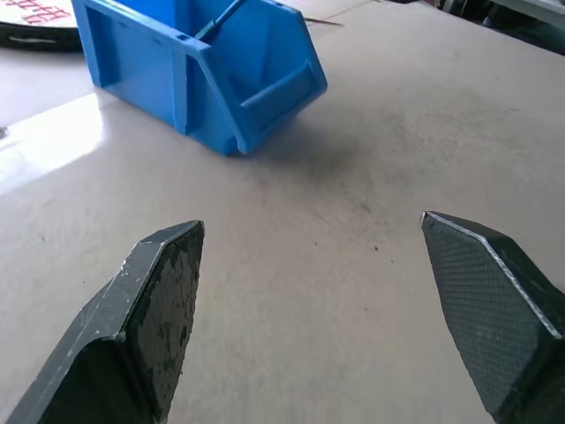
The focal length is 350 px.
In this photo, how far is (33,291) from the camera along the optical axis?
0.164 metres

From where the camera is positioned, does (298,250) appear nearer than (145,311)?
No

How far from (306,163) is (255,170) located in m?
0.042

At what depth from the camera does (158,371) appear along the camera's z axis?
0.067m

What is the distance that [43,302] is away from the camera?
16.2 cm

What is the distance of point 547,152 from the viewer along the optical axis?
0.345 m

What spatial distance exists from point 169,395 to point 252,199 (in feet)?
0.555

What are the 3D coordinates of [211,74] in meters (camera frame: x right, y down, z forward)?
(-0.041, -0.079, 0.197)

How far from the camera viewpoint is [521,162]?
0.324 m

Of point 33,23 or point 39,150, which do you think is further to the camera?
point 33,23

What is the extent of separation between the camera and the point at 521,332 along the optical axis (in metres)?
0.062

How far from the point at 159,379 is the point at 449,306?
70mm

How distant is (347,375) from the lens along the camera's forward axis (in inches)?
6.46

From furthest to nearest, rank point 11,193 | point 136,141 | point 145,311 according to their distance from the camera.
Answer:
point 136,141 → point 11,193 → point 145,311

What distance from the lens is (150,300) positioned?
0.064 meters

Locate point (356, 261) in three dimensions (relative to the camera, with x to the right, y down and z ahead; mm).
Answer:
(45, 30, 213)

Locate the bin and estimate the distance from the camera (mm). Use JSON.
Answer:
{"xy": [212, 79], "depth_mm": 199}

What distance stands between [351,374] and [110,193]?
17.3 centimetres
